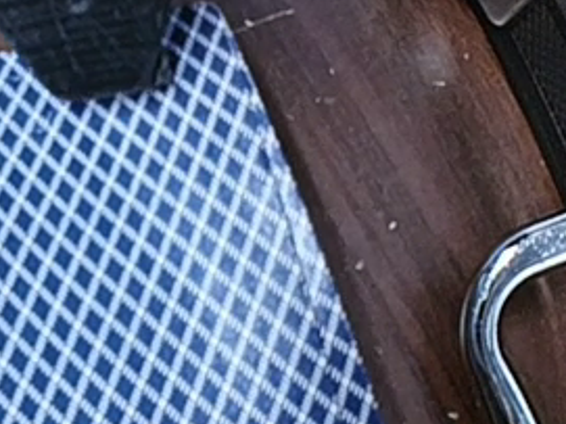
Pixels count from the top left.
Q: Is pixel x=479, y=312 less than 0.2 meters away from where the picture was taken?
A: yes
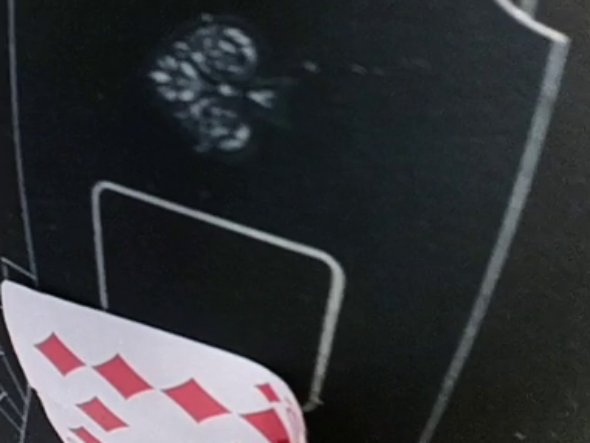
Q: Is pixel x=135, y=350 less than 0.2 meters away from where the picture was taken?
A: yes
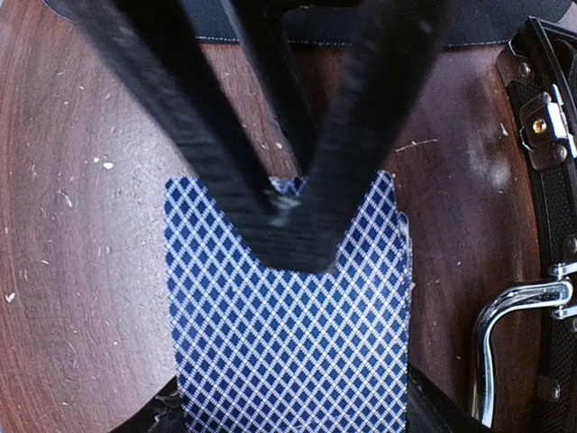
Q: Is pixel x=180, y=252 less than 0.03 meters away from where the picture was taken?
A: no
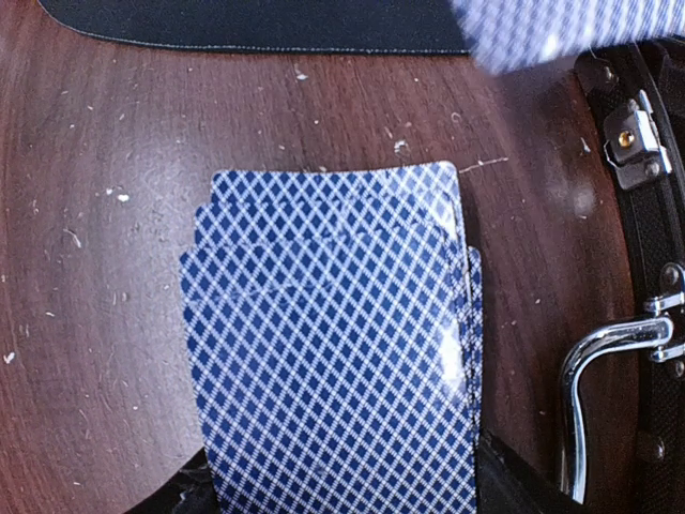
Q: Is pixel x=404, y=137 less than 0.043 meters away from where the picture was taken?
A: no
